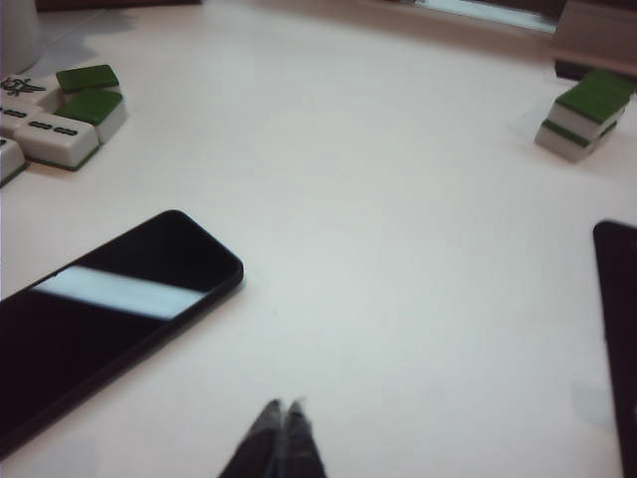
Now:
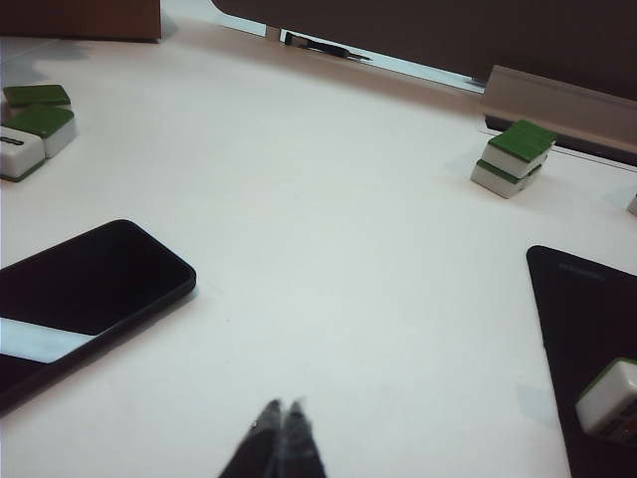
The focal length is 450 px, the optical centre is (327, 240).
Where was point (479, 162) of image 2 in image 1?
[545, 123]
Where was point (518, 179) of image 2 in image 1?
[588, 142]
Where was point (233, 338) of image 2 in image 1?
[279, 331]
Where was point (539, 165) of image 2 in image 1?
[615, 123]
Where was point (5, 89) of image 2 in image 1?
[57, 73]
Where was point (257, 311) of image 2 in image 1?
[302, 302]
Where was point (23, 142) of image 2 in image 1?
[77, 132]
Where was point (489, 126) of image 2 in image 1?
[558, 74]
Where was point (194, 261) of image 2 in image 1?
[241, 252]
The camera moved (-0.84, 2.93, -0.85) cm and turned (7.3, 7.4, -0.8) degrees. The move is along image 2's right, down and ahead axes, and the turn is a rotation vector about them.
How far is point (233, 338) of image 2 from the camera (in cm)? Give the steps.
Same point in image 1: (279, 331)
Lens distortion: small
With the camera's turn undone = (279, 331) rotated by (-7.3, -7.4, 0.8) degrees = (214, 394)
Parallax in y = 394 − 338 = 56 px
Pixels from centre = 394 − 240 = 154 px
Depth = (focal length × move down − pixels from centre × move ahead) ÷ parallax = (450 × 2.93 − 154 × (-0.85)) ÷ 56 = (1318.5 − (-130.9)) ÷ 56 = 1449.4 ÷ 56 = 25.9 cm
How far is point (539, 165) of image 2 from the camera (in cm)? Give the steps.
Same point in image 1: (615, 123)
Lens distortion: small
With the camera's turn undone = (615, 123) rotated by (-7.3, -7.4, 0.8) degrees = (535, 192)
Parallax in y = 192 − 165 = 27 px
Pixels from centre = 192 − 240 = -48 px
Depth = (focal length × move down − pixels from centre × move ahead) ÷ parallax = (450 × 2.93 − (-48) × (-0.85)) ÷ 27 = (1318.5 − 40.8) ÷ 27 = 1277.7 ÷ 27 = 47.3 cm
